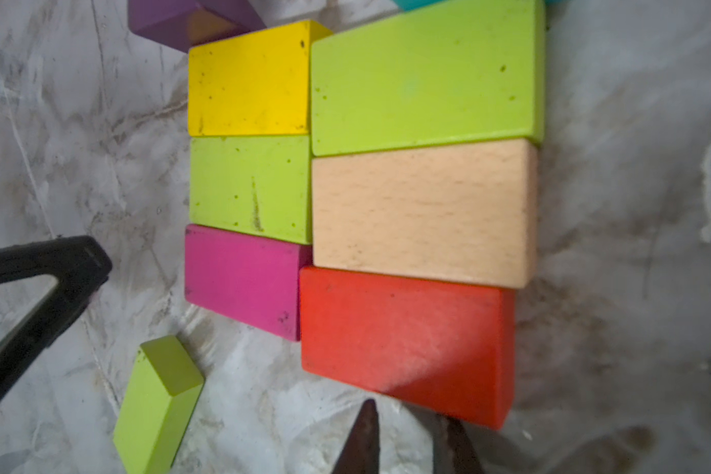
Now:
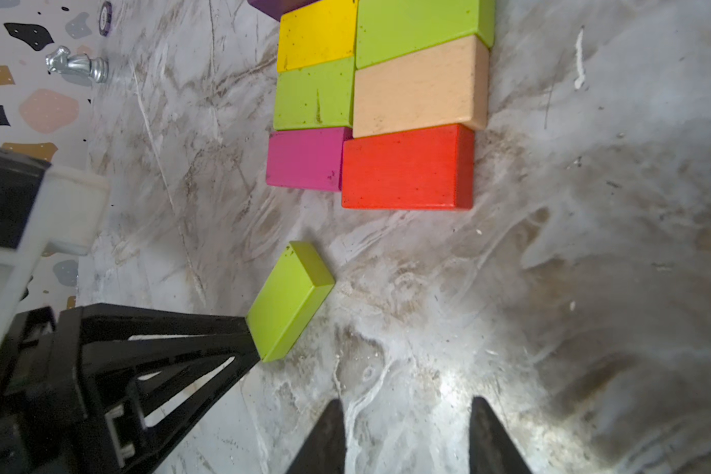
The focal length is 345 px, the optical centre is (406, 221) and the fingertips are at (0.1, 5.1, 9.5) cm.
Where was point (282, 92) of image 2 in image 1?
[198, 167]
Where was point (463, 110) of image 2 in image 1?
[511, 270]
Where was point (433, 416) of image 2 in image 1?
out of view
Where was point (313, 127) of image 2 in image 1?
[251, 234]
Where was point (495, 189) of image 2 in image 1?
[553, 376]
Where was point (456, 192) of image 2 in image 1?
[498, 401]
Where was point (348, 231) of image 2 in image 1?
[314, 379]
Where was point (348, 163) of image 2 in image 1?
[309, 305]
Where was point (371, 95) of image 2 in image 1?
[341, 205]
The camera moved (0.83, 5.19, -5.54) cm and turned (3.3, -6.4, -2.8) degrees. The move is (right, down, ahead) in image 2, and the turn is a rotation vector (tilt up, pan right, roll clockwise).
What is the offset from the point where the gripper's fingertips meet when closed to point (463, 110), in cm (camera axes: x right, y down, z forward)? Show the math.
Match in image 1: (511, 270)
Lens distortion: small
Corrected for the turn = (511, 270) rotated by (-3.3, 6.4, 2.8) degrees = (553, 299)
Parallax in y = 299 - 110 = 189 px
Pixels from centre = 299 - 221 = 78 px
Depth = (focal length * move down - pixels from centre * move ahead) / parallax = (345 * 5.19 - 78 * (-5.54)) / 189 = (1790.55 - (-432.12)) / 189 = 2222.67 / 189 = 11.8 cm
Right of the camera ≈ 1.9 cm
Down from the camera ≈ -3.5 cm
Offset = (right, down, depth) - fingertips = (1.9, -3.5, 11.8) - (0.1, 5.1, 9.5) = (1.8, -8.6, 2.3) cm
Between the fingers? no
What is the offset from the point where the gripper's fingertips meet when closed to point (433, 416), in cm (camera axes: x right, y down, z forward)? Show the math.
Match in image 1: out of view, so can't triangulate
Depth ≈ 14.3 cm
Right of the camera ≈ 1.1 cm
Down from the camera ≈ 7.6 cm
Offset = (right, down, depth) - fingertips = (1.1, 7.6, 14.3) - (0.1, 5.1, 9.5) = (1.0, 2.5, 4.8) cm
Between the fingers? no
